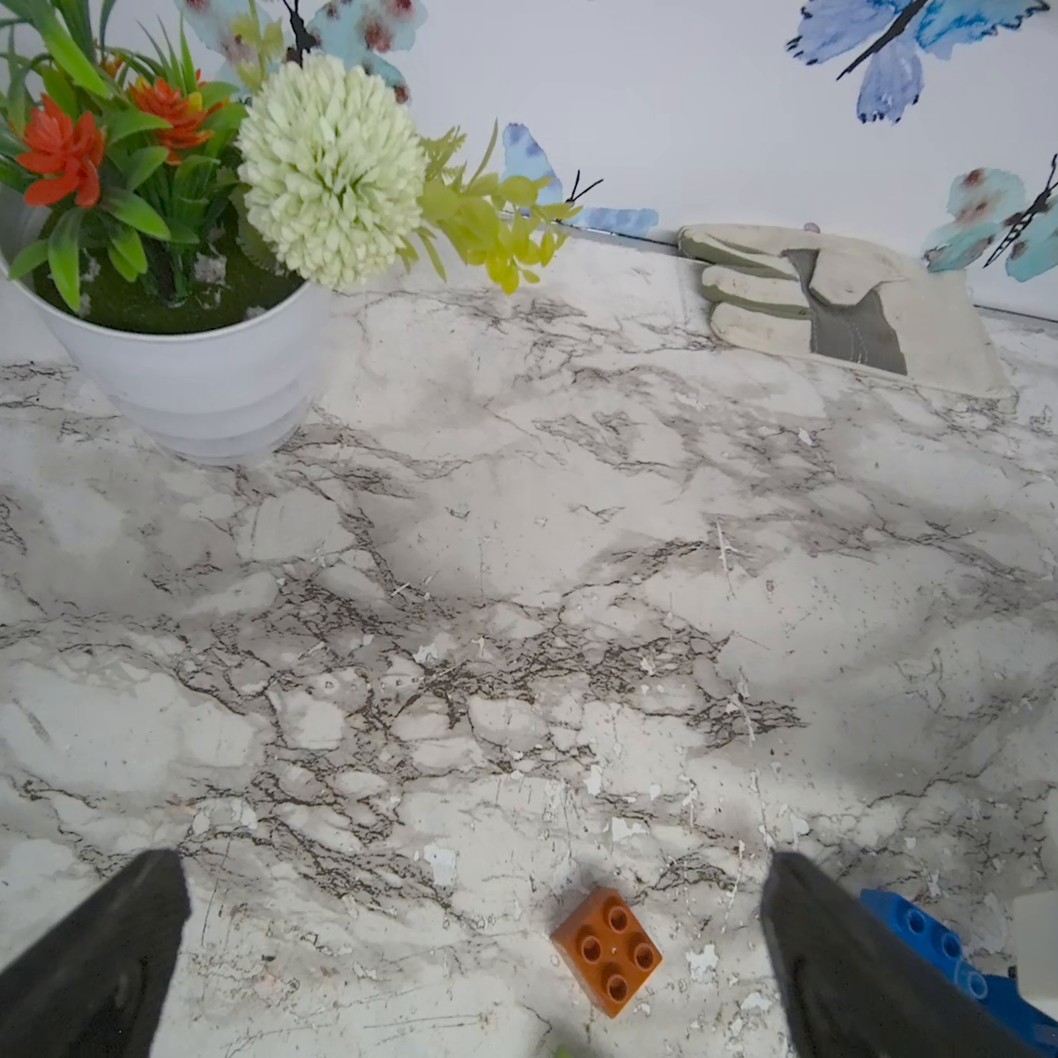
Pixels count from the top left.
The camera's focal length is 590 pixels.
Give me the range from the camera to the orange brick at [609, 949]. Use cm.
24.4 cm
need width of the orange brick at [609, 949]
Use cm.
3.4 cm
